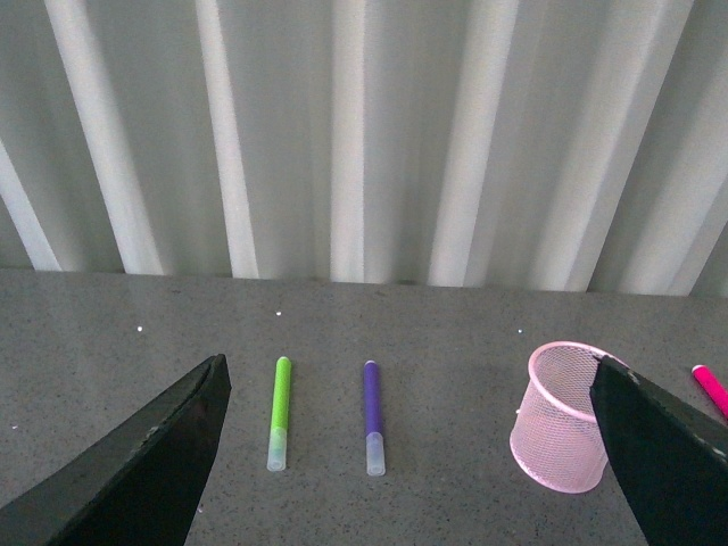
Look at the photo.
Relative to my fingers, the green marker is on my left.
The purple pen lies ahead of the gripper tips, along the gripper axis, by 0.241 m.
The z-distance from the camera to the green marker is 0.432 m.
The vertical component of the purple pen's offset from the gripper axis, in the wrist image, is 0.263 m down.
